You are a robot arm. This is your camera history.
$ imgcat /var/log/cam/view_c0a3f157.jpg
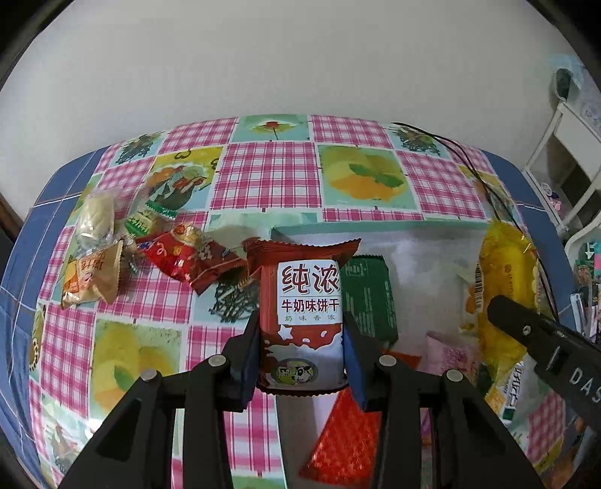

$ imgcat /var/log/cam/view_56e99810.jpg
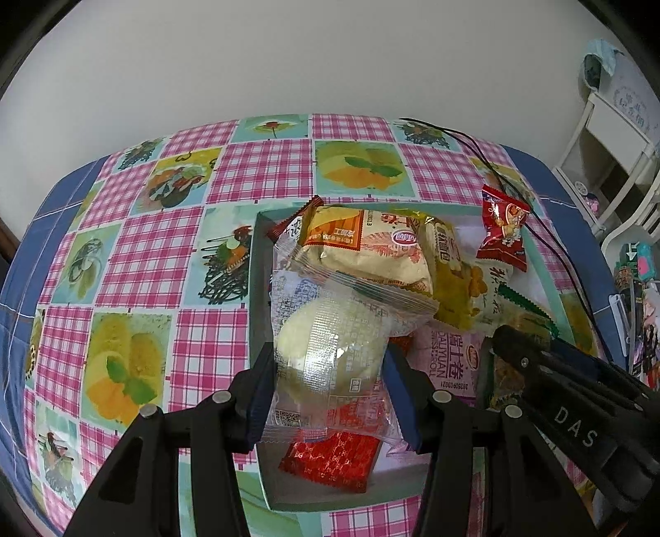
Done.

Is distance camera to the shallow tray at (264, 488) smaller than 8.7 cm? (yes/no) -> No
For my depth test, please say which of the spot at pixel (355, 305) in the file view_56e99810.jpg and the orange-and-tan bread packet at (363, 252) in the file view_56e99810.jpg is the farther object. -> The orange-and-tan bread packet at (363, 252) in the file view_56e99810.jpg
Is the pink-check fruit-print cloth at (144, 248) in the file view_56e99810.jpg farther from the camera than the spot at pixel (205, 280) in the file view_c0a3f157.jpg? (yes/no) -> Yes
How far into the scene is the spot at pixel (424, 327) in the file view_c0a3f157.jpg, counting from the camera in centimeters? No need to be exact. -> 18 cm
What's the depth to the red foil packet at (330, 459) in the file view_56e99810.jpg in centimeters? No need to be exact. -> 14 cm
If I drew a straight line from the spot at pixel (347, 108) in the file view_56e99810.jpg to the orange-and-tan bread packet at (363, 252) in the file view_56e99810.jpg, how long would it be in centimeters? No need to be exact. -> 35 cm
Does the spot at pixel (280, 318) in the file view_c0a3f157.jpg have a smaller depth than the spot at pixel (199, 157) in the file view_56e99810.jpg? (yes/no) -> Yes
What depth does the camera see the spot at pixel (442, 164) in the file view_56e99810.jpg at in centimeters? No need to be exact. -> 30 cm
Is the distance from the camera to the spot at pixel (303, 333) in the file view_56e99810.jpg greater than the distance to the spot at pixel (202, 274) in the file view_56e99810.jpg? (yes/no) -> No
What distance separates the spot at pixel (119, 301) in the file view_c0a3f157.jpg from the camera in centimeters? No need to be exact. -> 18 cm
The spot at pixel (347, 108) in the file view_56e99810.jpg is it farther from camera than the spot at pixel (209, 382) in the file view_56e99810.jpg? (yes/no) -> Yes
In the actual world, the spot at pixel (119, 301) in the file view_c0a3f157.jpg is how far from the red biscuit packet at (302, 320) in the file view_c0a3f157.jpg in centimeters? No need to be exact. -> 20 cm
